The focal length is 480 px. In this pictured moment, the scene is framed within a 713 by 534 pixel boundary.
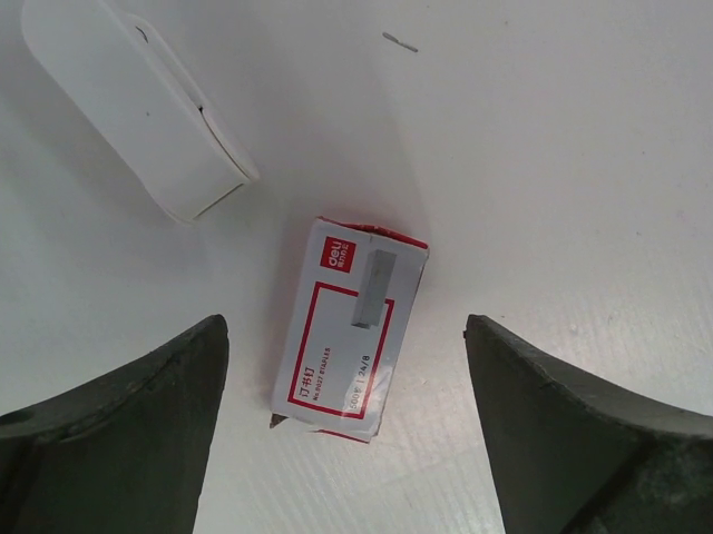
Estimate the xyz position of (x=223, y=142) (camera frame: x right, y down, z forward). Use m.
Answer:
(-0.038, -0.035, 0.137)

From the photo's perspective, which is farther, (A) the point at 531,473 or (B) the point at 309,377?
(B) the point at 309,377

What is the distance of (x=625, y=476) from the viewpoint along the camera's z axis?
0.209 ft

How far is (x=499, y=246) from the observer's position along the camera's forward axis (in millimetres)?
172

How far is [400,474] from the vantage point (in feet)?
0.608

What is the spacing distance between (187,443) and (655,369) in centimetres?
17.2

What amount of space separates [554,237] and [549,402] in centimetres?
9.9

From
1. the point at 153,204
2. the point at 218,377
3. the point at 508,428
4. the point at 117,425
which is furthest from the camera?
the point at 153,204

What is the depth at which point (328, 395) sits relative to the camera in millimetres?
163

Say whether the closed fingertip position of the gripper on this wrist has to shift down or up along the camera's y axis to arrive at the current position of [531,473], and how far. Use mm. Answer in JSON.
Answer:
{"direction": "down", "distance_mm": 23}

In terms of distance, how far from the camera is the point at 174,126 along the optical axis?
123 mm

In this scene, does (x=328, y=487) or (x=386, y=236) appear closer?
(x=386, y=236)

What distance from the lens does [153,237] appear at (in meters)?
0.162

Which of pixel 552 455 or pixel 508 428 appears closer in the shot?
pixel 552 455

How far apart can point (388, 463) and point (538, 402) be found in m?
0.107

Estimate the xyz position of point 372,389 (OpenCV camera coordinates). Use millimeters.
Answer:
(5, 42, 164)

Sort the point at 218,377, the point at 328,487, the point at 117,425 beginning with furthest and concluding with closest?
the point at 328,487
the point at 218,377
the point at 117,425

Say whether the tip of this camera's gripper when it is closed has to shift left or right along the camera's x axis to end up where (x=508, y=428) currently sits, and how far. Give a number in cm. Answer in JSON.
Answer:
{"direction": "right", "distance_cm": 3.8}

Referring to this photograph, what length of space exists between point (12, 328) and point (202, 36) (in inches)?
4.65

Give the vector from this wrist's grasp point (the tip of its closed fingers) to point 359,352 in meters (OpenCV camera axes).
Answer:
(0.004, 0.010, 0.012)

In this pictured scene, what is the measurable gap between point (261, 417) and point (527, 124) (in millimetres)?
141

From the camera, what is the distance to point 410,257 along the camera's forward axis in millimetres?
156

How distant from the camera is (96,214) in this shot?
0.159 metres

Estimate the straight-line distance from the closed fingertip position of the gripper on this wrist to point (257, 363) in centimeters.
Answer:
4.3

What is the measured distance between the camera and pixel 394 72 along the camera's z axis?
158mm

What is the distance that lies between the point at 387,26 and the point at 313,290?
89 mm

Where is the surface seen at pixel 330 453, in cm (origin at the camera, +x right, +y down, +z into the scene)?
(-1.0, 7.1, 18.2)
